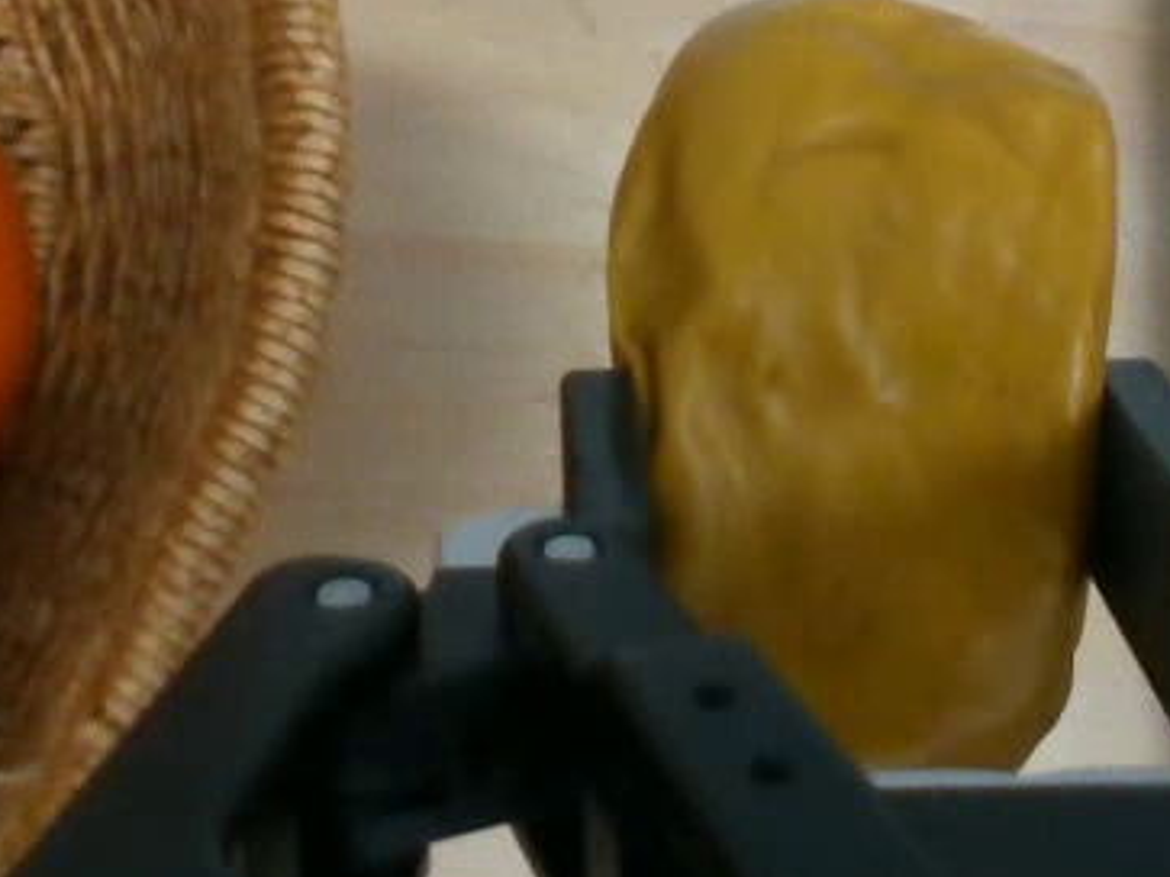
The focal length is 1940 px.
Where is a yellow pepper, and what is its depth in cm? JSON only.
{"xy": [862, 224], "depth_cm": 17.4}
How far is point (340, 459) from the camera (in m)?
0.342
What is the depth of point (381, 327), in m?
0.348
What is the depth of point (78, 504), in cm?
30.7
